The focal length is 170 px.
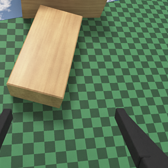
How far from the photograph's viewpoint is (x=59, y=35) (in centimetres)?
18.1

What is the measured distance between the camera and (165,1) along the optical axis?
12.25 inches

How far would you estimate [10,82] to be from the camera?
0.469 feet

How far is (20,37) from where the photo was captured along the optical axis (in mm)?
203

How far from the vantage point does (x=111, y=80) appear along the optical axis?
8.24 inches

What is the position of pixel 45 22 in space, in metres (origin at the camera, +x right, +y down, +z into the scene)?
(-0.044, -0.070, 0.184)

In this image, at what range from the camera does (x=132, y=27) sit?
26.1cm

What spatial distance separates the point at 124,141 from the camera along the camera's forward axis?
17.9 centimetres

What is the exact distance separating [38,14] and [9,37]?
0.049 m

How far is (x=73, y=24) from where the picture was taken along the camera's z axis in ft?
0.633

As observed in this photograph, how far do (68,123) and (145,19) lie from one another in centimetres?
21.0

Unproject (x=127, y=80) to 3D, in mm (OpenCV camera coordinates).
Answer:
(53, -4, 215)

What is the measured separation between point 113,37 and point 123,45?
1.8cm
